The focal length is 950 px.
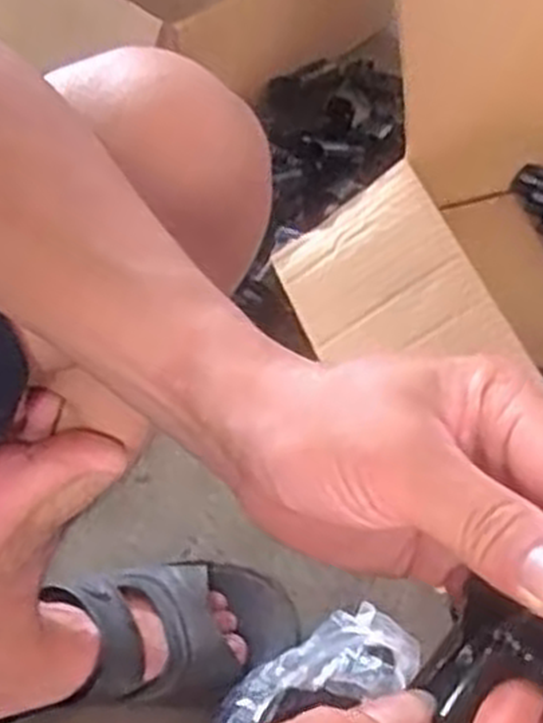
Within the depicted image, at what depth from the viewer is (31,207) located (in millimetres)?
360

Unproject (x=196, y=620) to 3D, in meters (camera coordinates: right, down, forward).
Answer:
(-0.056, 0.195, 0.708)

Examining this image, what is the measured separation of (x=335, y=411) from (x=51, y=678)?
447mm

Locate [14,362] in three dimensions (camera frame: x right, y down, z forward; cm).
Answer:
(-12.3, 0.1, 45.5)

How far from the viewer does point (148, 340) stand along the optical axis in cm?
34.1

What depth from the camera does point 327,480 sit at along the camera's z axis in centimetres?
29.0

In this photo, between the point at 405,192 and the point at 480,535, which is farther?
the point at 405,192

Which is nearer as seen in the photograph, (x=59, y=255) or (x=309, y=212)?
(x=59, y=255)

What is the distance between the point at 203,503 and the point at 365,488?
53.7cm

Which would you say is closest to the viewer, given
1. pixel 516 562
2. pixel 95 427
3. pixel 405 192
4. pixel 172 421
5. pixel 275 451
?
pixel 516 562

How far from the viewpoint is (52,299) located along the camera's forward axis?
36.4cm

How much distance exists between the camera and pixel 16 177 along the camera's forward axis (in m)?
0.362

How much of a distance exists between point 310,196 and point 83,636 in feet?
1.493

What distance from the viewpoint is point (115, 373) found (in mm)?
356

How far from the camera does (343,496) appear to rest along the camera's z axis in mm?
289

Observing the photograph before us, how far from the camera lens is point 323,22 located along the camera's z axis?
1.057 meters

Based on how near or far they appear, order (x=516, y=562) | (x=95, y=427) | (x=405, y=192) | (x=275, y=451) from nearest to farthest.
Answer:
(x=516, y=562) → (x=275, y=451) → (x=95, y=427) → (x=405, y=192)

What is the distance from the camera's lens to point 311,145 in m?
0.923

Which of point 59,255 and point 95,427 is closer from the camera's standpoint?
point 59,255

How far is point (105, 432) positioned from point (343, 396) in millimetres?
250

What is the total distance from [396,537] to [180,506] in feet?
1.648

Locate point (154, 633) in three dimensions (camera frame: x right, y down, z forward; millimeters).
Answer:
(-86, 201, 693)

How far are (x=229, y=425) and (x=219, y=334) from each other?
3.6 cm
